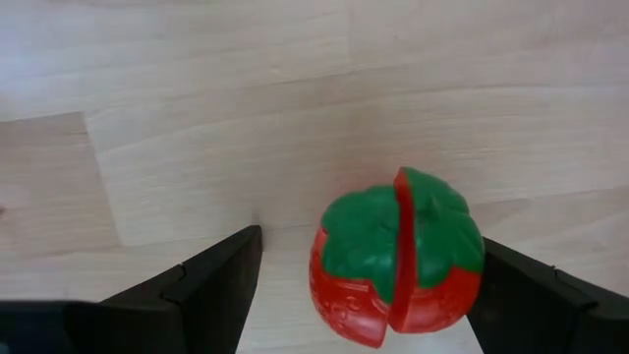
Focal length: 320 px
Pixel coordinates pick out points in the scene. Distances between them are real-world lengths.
Q1. How far from the spot at 283,79 is the spot at 73,291?
A1. approx. 11.1 centimetres

Q2. Which is closest to the camera between the spot at 73,291 and the spot at 479,333?
A2. the spot at 479,333

Q3. Need to know the nearer one: the spot at 576,281 or the spot at 460,322.
A3. the spot at 576,281

Q4. How far away from the viewer does the spot at 434,129 sit?
A4. approx. 9.8 centimetres

Q5. Estimate the camera's range to the spot at 602,156.
A5. approx. 9.9 centimetres

